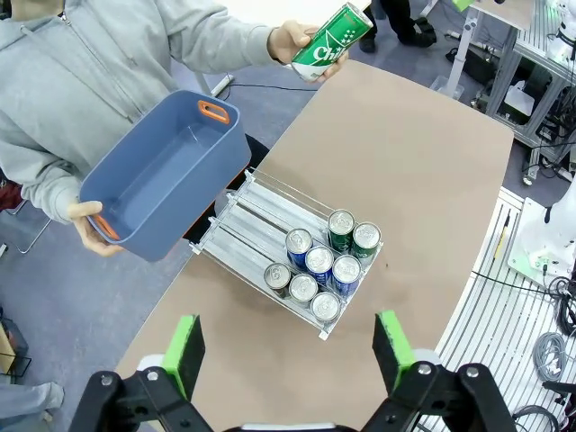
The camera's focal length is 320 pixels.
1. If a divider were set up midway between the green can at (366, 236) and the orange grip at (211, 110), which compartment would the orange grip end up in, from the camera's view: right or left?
Left.
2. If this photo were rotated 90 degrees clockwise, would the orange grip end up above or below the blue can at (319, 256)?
Above.
